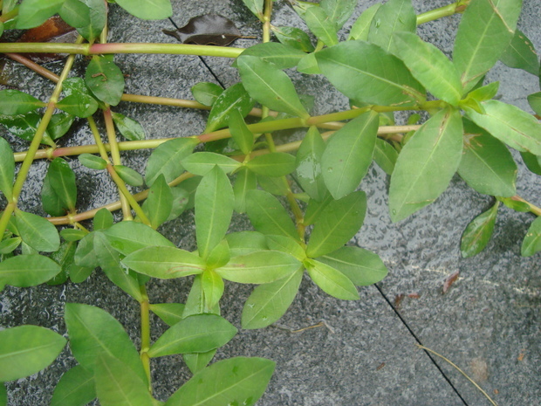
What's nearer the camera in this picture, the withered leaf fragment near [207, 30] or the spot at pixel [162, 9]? The spot at pixel [162, 9].
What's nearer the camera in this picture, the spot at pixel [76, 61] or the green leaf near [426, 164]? The green leaf near [426, 164].
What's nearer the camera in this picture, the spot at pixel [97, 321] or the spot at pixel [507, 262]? The spot at pixel [97, 321].
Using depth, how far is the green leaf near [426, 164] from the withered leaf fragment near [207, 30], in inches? Roughly 7.1 inches.
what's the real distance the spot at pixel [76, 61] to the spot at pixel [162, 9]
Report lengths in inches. Roughly 3.6 inches.
